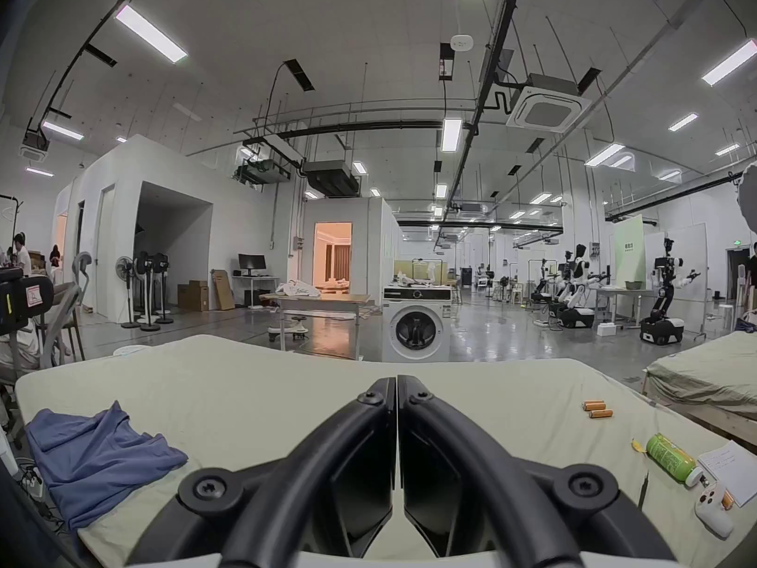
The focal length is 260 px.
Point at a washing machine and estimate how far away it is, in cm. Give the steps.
Position in the image: (414, 312)
Opposite edges: (382, 323), (448, 324)
Apparent size = sqrt((448 - 382)^2 + (324 - 323)^2) = 66 px
Physical size: about 57.2 cm
Depth = focal length * physical size / apparent size = 260 * 57.2 / 66 = 225.3 cm
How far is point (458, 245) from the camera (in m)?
8.75
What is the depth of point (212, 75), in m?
4.12
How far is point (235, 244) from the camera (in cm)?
563.3
